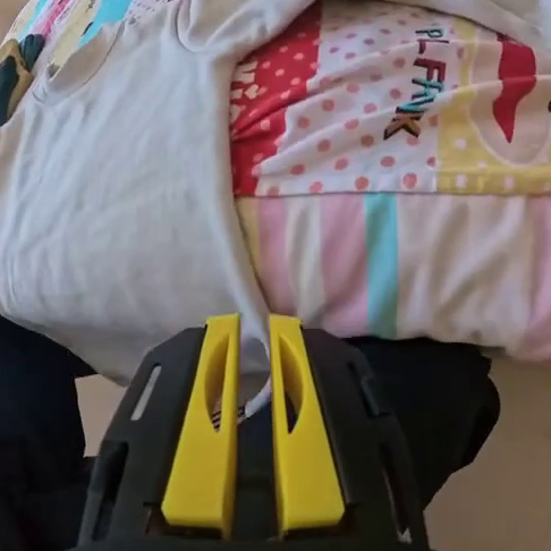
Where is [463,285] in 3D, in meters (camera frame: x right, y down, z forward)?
(0.110, 0.002, 0.169)

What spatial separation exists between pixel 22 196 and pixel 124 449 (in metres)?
0.430

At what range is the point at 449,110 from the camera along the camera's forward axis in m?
0.168

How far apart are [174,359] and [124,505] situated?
46 millimetres

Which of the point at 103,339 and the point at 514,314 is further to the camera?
the point at 103,339

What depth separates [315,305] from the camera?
20.3cm

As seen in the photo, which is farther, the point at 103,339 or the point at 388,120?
the point at 103,339

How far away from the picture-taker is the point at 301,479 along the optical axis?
0.059 metres

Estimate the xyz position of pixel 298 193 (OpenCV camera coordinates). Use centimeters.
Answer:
(1.5, -5.2, 19.8)

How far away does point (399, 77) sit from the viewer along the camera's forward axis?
19.1 centimetres

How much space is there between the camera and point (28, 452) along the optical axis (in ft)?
1.100

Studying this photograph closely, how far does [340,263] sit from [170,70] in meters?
0.247

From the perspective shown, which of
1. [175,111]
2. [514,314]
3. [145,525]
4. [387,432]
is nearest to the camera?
[145,525]

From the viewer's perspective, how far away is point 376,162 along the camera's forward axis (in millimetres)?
183

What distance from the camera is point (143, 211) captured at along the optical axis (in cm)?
24.2

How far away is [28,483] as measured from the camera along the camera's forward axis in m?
0.306

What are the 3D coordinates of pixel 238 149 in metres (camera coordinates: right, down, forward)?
(-0.025, -0.091, 0.220)

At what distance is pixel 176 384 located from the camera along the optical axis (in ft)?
0.268

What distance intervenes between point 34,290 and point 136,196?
0.200 m

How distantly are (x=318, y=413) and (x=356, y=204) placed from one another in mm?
138

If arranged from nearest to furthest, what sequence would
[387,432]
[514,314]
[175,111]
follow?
[387,432] → [514,314] → [175,111]

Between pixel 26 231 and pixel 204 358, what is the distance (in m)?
0.369

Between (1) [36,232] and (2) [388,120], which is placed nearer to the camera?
(2) [388,120]
